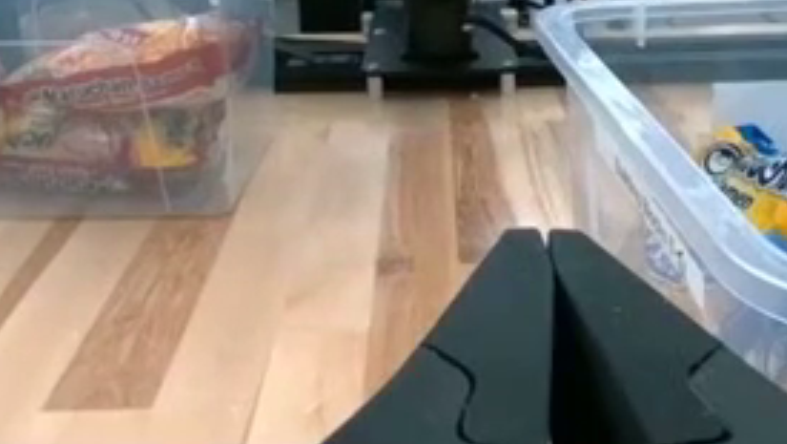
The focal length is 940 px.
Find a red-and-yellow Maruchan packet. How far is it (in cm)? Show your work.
Pixel: (147, 64)
Edge pixels: (11, 74), (245, 57)
Apparent size = sqrt((245 - 11)^2 + (74 - 57)^2) = 235 px
Physical size: about 12.8 cm
Distance from the camera = focal length * physical size / apparent size = 940 * 12.8 / 235 = 51.2 cm
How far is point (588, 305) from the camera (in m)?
0.085
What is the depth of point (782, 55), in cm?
41.2
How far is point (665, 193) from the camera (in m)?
0.231
